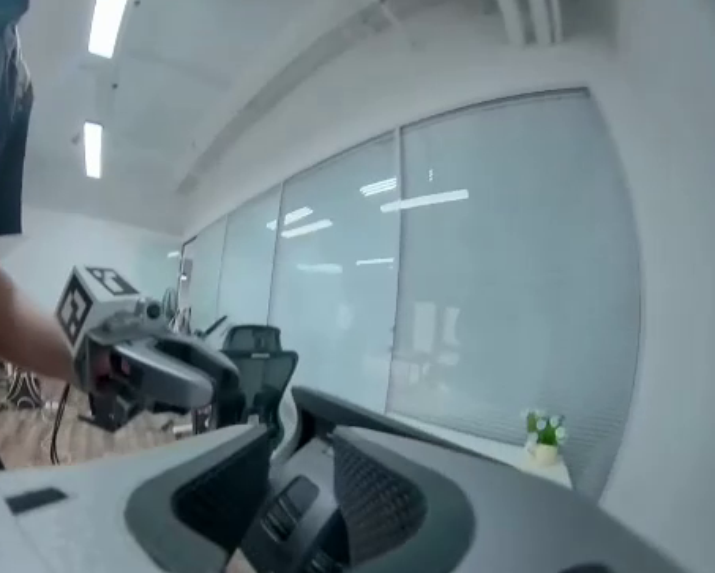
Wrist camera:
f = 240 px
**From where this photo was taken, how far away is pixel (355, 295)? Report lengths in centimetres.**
It's about 145.2 cm away.

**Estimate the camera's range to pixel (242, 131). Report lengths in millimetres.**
It's roughly 2592 mm from the lens.

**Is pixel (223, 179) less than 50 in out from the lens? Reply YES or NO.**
NO.

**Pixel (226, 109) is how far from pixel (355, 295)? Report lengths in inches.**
Around 101.2 in.

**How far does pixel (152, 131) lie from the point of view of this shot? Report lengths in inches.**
Approximately 83.4 in.

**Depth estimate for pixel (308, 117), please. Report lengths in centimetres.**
Looks like 191.1 cm.

